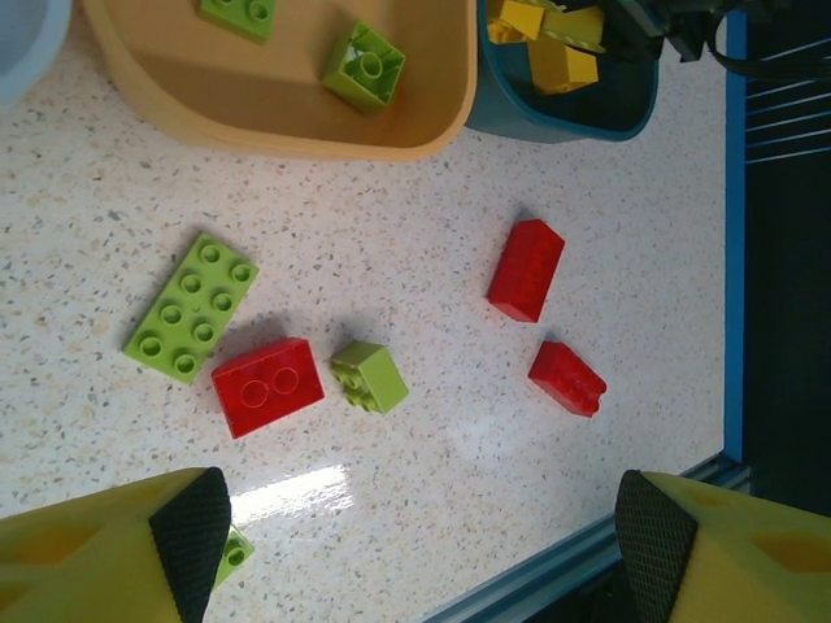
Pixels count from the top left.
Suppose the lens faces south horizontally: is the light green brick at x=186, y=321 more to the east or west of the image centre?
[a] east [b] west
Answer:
[a]
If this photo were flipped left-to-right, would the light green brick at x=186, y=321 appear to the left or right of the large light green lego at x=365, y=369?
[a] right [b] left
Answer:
[a]
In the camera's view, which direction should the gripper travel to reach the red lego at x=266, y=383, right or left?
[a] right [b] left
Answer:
[b]
